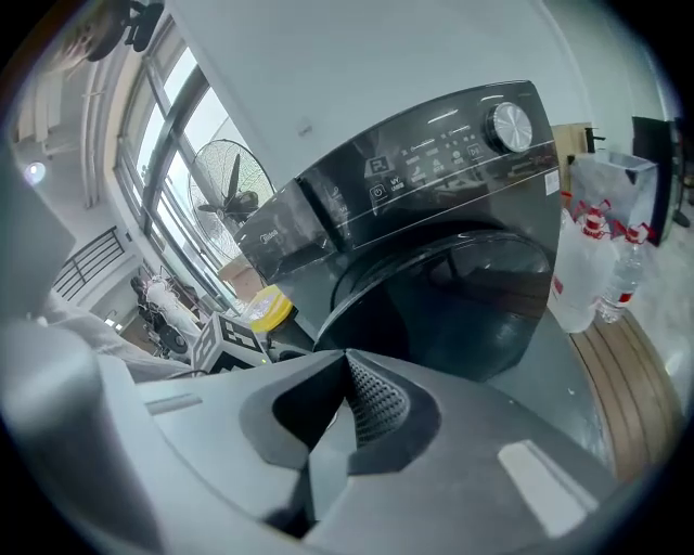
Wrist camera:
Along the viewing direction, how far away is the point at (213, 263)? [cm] 202.1 centimeters
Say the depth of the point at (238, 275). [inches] 50.4 inches
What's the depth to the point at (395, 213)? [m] 0.213 meters
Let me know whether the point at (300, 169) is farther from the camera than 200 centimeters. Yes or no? no
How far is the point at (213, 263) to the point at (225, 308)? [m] 1.127 meters
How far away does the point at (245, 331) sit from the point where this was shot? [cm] 18.6 centimeters
